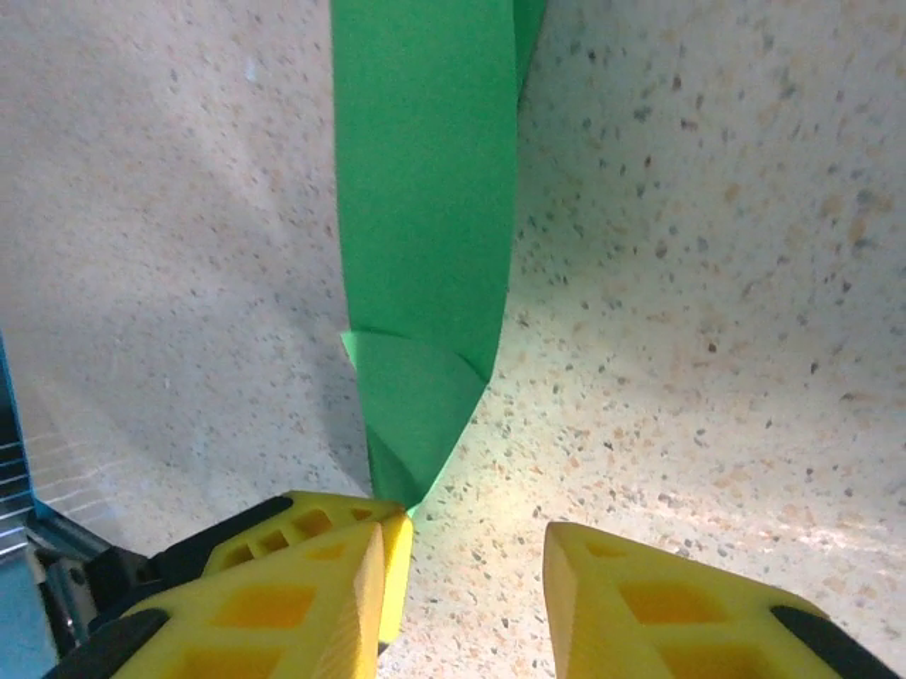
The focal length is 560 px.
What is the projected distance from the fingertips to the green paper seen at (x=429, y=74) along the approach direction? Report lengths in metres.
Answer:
0.121 m
